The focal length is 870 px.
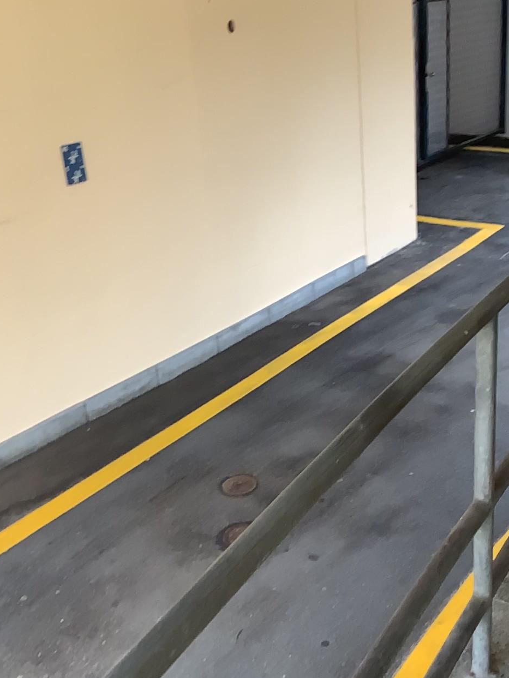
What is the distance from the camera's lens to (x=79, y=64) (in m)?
4.97

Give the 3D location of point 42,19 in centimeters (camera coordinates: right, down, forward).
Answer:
(-113, -172, 475)

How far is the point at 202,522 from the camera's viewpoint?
14.3ft

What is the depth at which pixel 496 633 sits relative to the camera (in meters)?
2.14

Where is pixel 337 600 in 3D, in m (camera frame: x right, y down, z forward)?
(0.35, 1.11, 3.67)

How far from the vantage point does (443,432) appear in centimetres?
488

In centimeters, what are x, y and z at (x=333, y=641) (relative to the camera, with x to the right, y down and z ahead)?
(31, 121, 346)

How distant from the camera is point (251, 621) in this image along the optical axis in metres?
3.63

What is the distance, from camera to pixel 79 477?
4907mm

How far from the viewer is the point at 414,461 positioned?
15.1 ft

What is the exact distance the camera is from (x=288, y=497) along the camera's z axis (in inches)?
39.9

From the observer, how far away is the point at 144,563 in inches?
162
